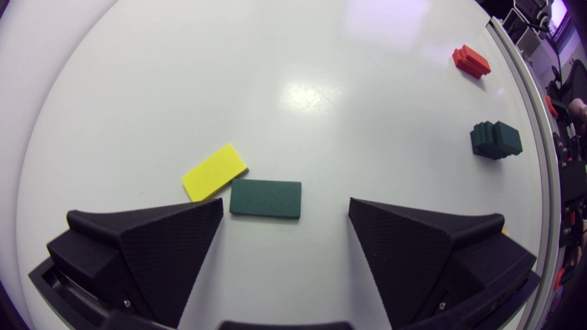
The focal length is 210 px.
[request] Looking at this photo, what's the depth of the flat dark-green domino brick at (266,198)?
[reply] Roughly 12 cm.
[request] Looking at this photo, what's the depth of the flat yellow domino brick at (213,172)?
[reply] Roughly 12 cm.
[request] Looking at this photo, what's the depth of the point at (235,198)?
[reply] Roughly 12 cm.
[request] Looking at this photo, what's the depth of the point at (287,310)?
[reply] Roughly 10 cm.
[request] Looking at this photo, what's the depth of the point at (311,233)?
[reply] Roughly 12 cm.
